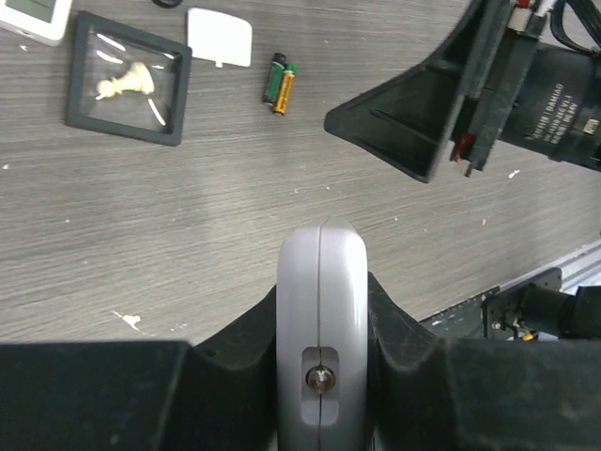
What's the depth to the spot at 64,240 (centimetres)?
28.1 cm
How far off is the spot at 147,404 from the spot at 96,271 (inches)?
11.3 in
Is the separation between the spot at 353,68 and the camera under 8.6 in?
no
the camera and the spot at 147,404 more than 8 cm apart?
no
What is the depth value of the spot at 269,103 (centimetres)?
34.1 cm
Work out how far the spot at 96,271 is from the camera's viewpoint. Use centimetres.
29.2 cm
